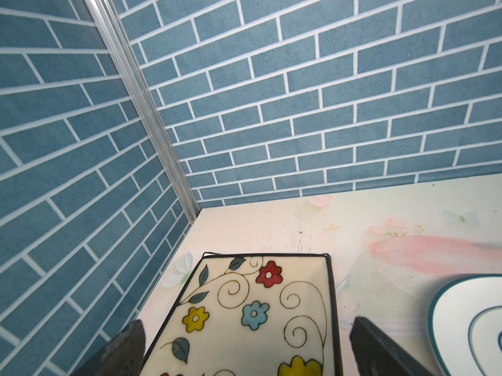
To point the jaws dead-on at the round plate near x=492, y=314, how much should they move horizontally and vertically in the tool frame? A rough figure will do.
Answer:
right 11 in / down 5 in
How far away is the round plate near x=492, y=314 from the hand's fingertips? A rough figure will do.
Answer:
approximately 12 in
